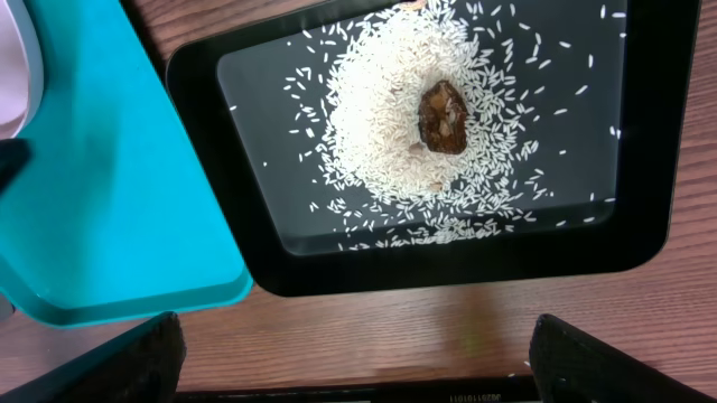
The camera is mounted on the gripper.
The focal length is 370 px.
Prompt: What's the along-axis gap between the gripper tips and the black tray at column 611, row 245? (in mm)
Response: approx. 136 mm

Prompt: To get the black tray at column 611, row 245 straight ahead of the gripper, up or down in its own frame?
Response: down

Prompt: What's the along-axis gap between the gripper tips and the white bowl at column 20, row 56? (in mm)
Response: approx. 200 mm

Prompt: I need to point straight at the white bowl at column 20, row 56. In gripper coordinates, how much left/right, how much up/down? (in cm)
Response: 23.7 cm to the left / 5.8 cm up

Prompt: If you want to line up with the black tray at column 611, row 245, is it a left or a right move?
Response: right

